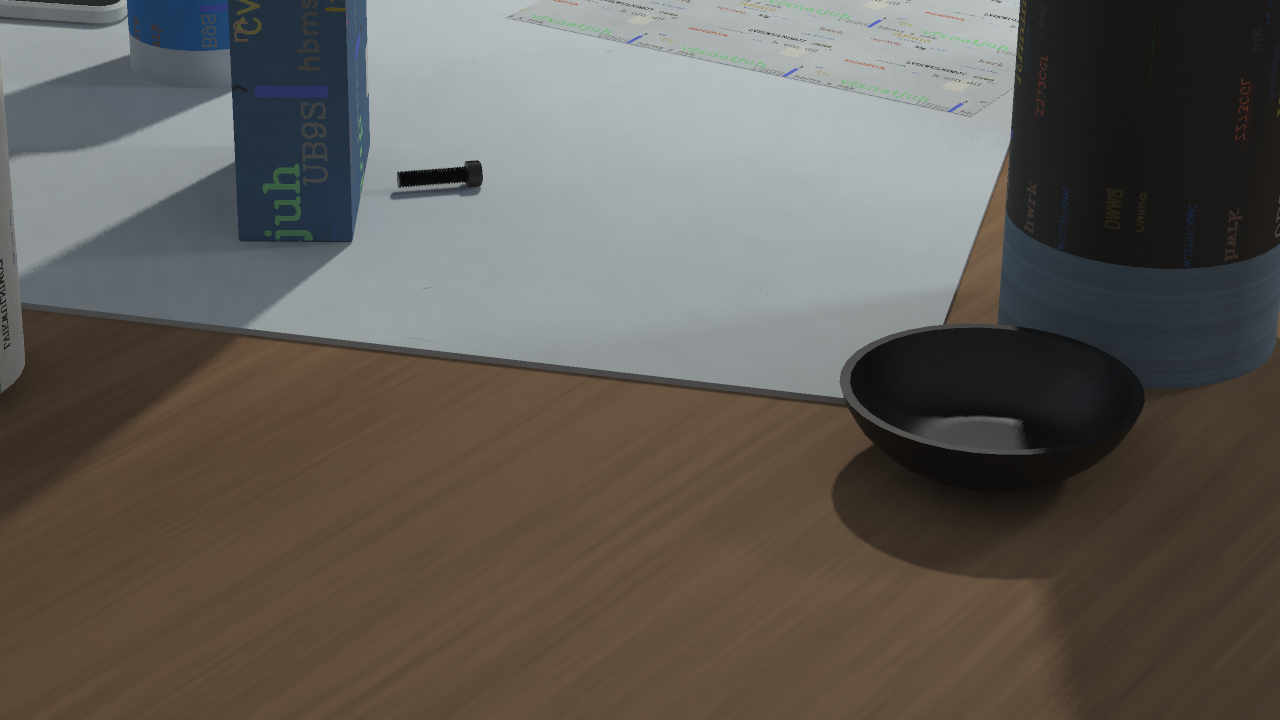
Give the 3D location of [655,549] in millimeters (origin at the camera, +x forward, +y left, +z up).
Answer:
(817, -4, -52)

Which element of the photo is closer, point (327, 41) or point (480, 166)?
point (327, 41)

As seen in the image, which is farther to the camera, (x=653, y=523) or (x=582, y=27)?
(x=582, y=27)

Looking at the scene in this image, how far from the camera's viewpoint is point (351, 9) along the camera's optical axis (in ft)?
3.261

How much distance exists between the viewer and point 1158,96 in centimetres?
87.5

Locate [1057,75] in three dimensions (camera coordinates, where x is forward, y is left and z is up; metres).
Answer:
(0.890, -0.125, 0.085)

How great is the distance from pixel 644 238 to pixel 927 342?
0.150 meters

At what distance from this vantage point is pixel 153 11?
44.55 inches

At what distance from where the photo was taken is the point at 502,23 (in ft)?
3.984

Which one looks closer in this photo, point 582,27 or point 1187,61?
point 1187,61

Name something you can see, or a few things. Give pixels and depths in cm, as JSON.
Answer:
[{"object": "bolt", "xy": [443, 176], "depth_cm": 104.6}]

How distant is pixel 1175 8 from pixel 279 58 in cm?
29.5

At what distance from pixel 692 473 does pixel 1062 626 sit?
5.04 inches

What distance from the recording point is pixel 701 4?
48.79 inches

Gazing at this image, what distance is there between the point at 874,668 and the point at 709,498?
0.330 feet

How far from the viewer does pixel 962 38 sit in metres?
1.204

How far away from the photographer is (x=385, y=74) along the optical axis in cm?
115.7

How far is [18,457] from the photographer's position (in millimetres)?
862
